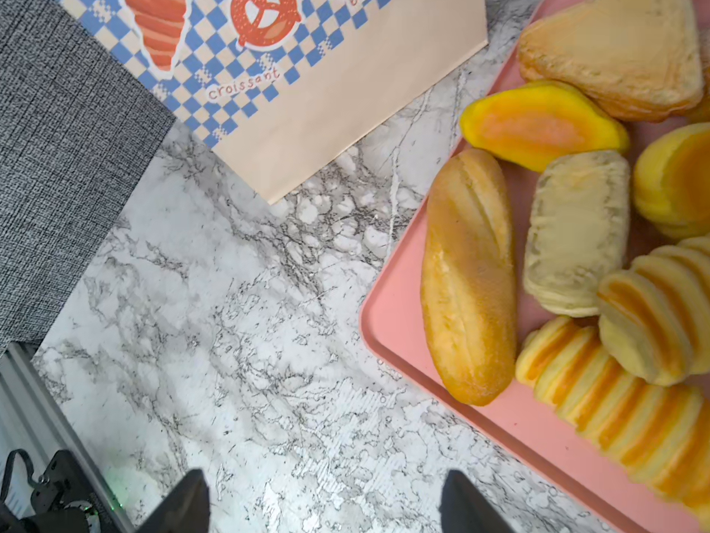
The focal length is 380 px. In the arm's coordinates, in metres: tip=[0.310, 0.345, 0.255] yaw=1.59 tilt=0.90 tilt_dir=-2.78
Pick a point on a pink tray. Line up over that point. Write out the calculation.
Pink tray: pixel (530, 438)
Where the gripper would land: (439, 449)
Gap right in the picture ≈ 0.067 m
Gap up in the picture ≈ 0.007 m
Picture right, in the arm's axes = (cos(yaw), sin(yaw)) = (cos(1.59), sin(1.59)) = (-0.019, 1.000)
Picture up, in the arm's axes = (-sin(yaw), cos(yaw)) = (-1.000, -0.019)
Move = gap right × picture right + gap up × picture up = 0.067 × (-0.019, 1.000) + 0.007 × (-1.000, -0.019) = (-0.008, 0.067) m
Goal = tip + move = (0.310, 0.345) + (-0.008, 0.067) = (0.302, 0.412) m
Length of the move = √((-0.008)² + 0.067²) = 0.067 m
Already lined up (within 0.02 m)? 0.067 ≥ 0.02, so no
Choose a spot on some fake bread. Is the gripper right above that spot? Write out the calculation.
Fake bread: pixel (466, 274)
Where the gripper would land: (439, 449)
Gap right in the picture ≈ 0.039 m
Gap up in the picture ≈ 0.113 m
Picture right, in the arm's axes = (cos(yaw), sin(yaw)) = (cos(1.59), sin(1.59)) = (-0.019, 1.000)
Picture up, in the arm's axes = (-sin(yaw), cos(yaw)) = (-1.000, -0.019)
Move = gap right × picture right + gap up × picture up = 0.039 × (-0.019, 1.000) + 0.113 × (-1.000, -0.019) = (-0.114, 0.037) m
Goal = tip + move = (0.310, 0.345) + (-0.114, 0.037) = (0.196, 0.382) m
Length of the move = √((-0.114)² + 0.037²) = 0.120 m
Lined up (within 0.02 m)? 0.120 ≥ 0.02, so no
